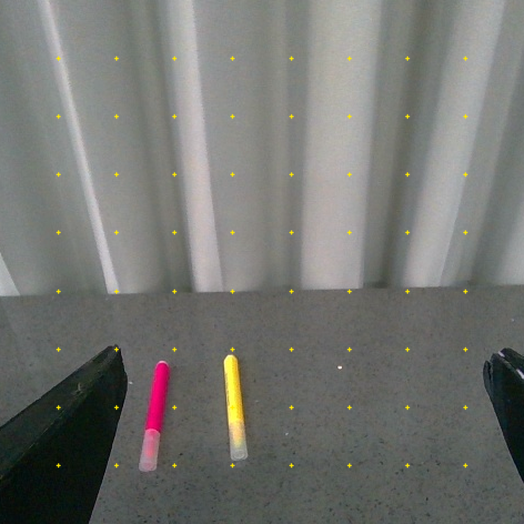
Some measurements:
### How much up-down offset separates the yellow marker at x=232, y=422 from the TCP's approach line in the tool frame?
Down 0.287 m

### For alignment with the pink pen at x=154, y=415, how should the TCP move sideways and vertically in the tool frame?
Left 0.119 m, down 0.287 m

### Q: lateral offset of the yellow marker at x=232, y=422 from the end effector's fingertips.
Left 0.040 m

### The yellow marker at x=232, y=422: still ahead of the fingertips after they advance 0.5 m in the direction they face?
No

